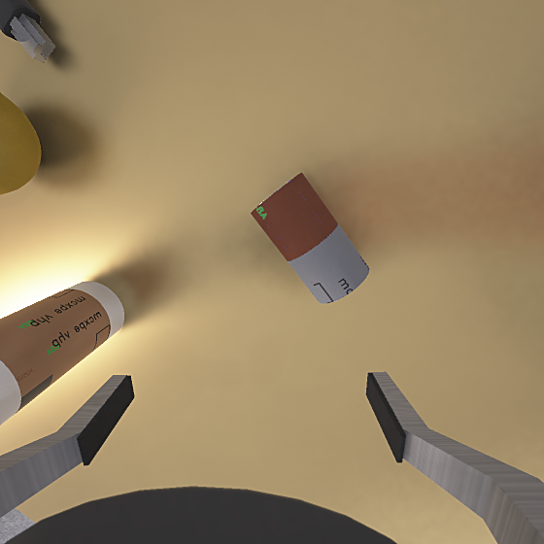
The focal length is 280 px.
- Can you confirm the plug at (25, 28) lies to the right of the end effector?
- no
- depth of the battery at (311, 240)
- About 13.3 cm.
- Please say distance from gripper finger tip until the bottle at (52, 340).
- Close to 11.3 cm.
